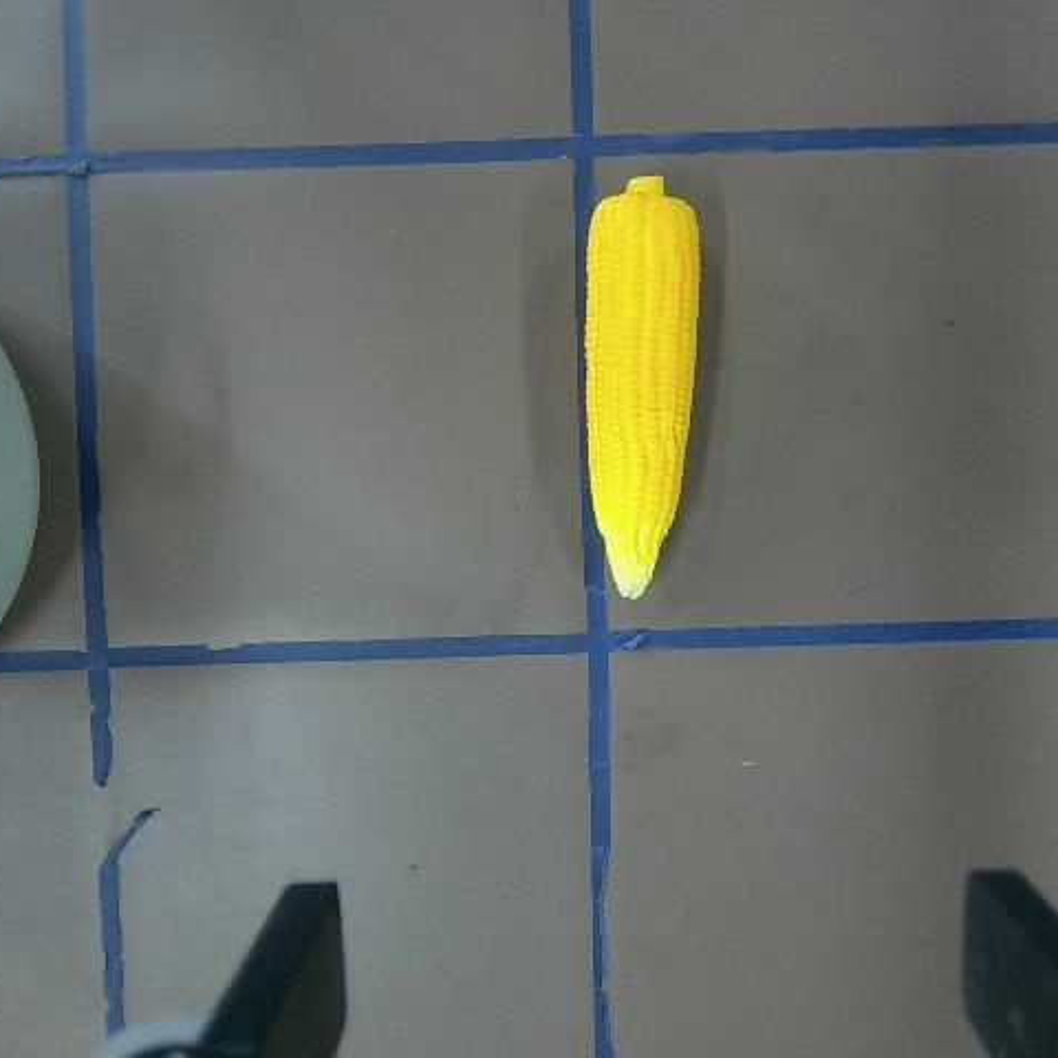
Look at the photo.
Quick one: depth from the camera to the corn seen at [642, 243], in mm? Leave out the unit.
443
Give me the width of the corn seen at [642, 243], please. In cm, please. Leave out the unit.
4.6
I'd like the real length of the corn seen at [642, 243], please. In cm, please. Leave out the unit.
18.9
